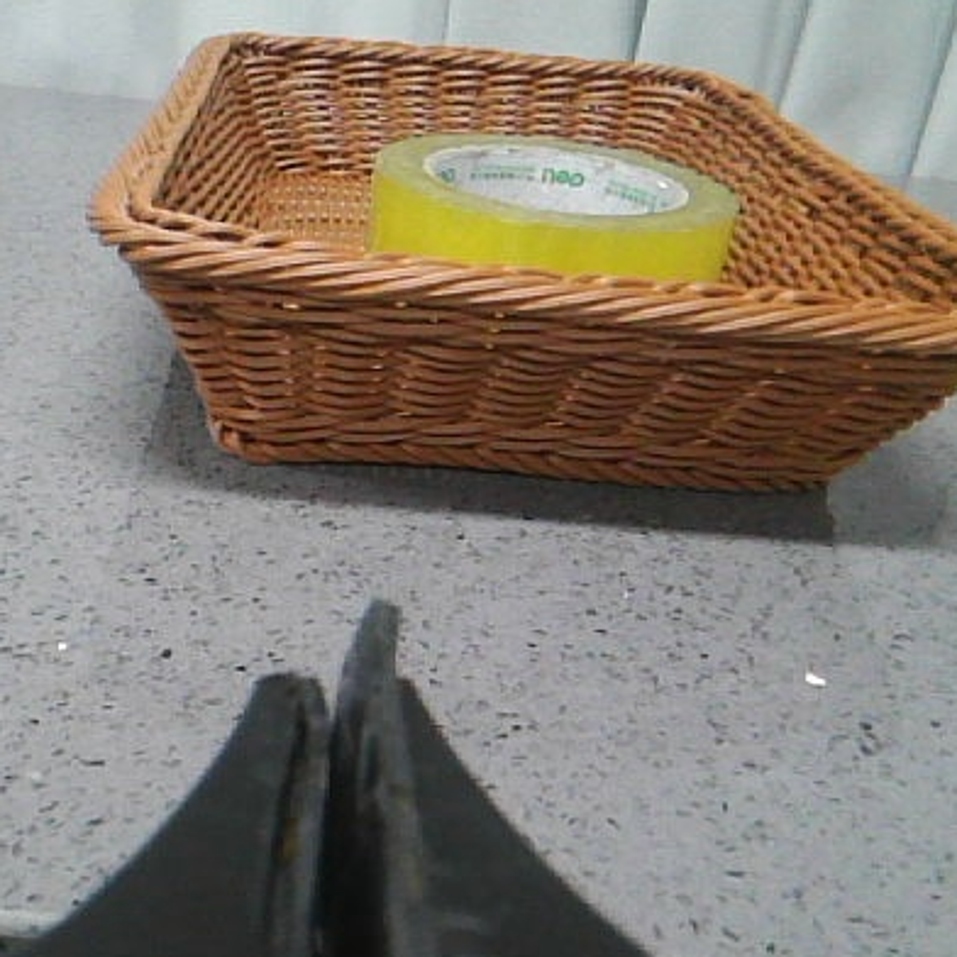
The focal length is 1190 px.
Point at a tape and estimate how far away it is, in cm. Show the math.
Pixel: (423, 201)
Edges: (371, 185), (733, 225)
Size in the image = √((733 - 371)² + (225 - 185)²) = 364 px
Actual size ≈ 10.4 cm
Distance from the camera = focal length · actual size / size in the image = 1190 · 10.4 / 364 = 34.0 cm
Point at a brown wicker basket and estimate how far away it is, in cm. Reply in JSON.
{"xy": [850, 311], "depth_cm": 27.1}
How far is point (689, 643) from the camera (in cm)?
26.4
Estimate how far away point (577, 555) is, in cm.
29.3
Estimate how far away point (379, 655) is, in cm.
12.0
